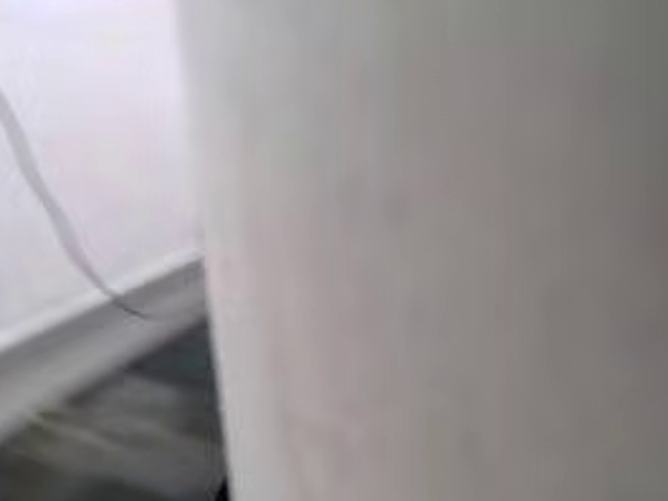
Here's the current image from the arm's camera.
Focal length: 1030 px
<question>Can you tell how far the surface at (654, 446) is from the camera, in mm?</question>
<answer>45 mm.</answer>
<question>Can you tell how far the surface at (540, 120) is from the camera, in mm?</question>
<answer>44 mm.</answer>
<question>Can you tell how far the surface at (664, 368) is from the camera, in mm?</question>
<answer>44 mm.</answer>
